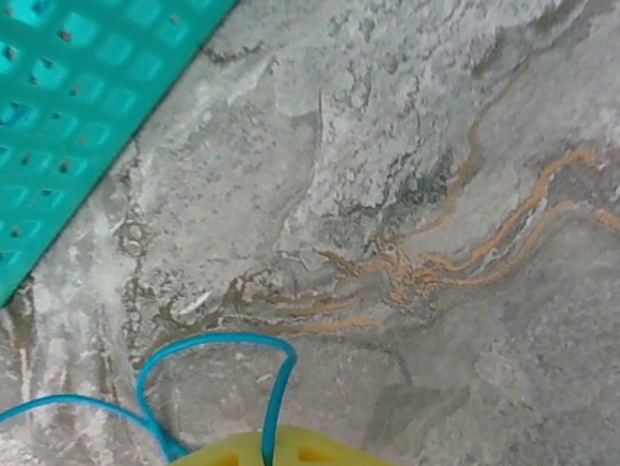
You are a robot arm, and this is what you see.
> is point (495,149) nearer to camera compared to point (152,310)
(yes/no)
yes
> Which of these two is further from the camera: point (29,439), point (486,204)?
point (29,439)
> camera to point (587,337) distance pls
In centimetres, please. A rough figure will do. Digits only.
11
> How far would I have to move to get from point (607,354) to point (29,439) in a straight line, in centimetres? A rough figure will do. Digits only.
15
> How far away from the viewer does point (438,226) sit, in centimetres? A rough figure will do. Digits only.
12
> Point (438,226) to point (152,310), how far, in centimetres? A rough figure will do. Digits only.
8
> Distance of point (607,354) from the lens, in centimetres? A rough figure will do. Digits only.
11
